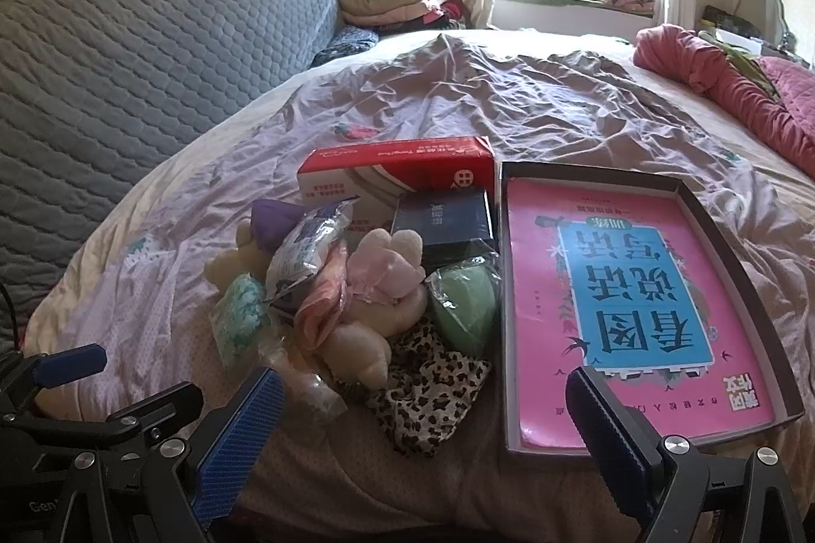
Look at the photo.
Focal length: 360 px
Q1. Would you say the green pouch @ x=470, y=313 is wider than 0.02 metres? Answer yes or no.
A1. Yes.

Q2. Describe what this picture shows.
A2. A gripper's jaws reach toward a bed where a plush toy, bagged items, patterned fabric and boxes lie beside a shallow box holding a pink book with Chinese text.

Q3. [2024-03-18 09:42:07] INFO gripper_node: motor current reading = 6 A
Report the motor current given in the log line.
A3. The motor current is 6 A.

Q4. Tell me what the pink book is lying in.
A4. A shallow, dark-edged box

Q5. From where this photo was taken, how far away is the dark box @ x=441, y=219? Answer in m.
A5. 0.266 metres.

